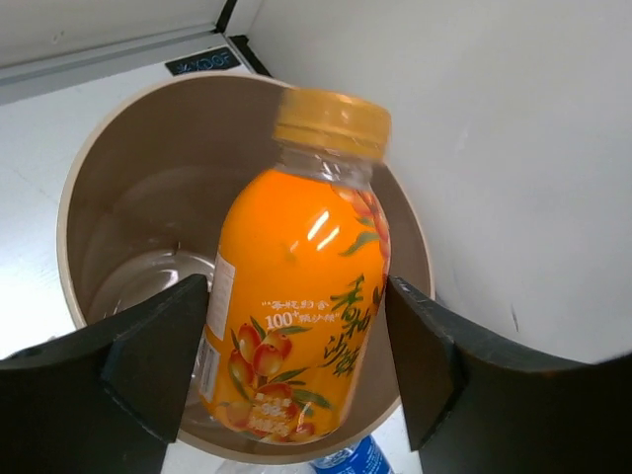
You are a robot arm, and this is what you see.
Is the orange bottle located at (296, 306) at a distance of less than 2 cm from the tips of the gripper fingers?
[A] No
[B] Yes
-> A
